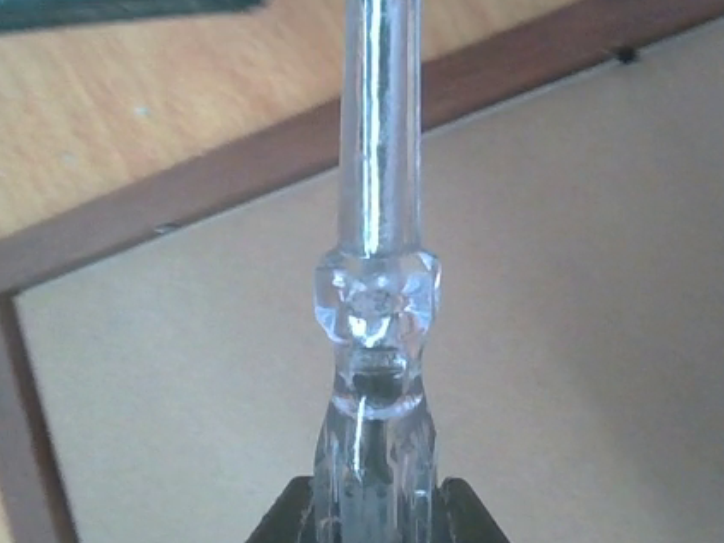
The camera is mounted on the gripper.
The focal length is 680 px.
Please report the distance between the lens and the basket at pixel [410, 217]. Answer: not found
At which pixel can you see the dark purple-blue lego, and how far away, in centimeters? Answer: dark purple-blue lego not found
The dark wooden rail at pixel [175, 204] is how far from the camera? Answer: 19.6 centimeters
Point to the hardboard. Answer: [656, 298]
